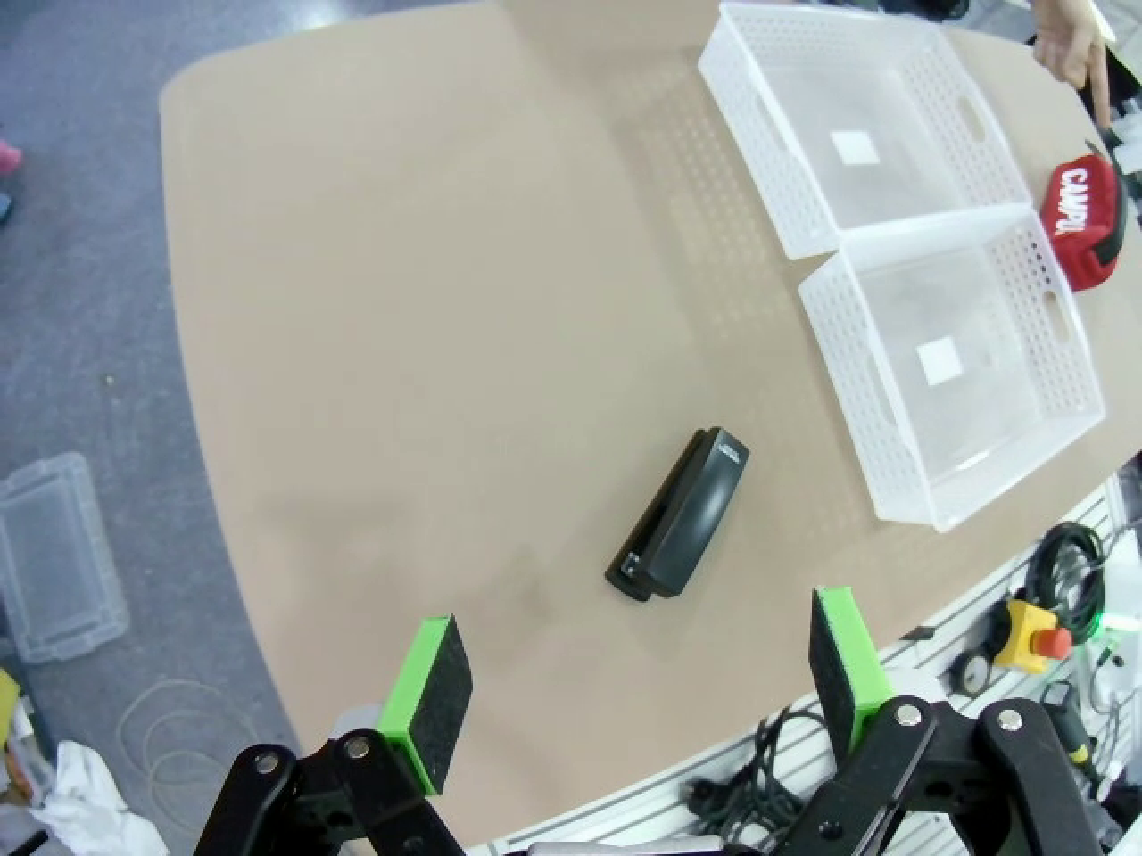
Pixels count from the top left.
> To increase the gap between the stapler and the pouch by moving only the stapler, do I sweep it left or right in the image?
left
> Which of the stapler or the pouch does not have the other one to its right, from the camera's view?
the pouch
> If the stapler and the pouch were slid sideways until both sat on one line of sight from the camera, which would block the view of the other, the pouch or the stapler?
the stapler
